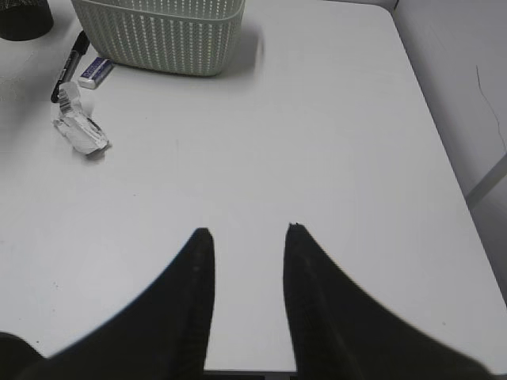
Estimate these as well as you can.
The distance separating the eraser located at [99, 69] from the fingertips is forty-five centimetres.
To reach the basket located at [187, 37], the hand has to go left.
The range from the camera to the basket located at [187, 37] is forty-six centimetres.
Viewed through the wrist-mounted camera, the basket located at [187, 37] is displaced vertically from the gripper's boresight by three centimetres up.
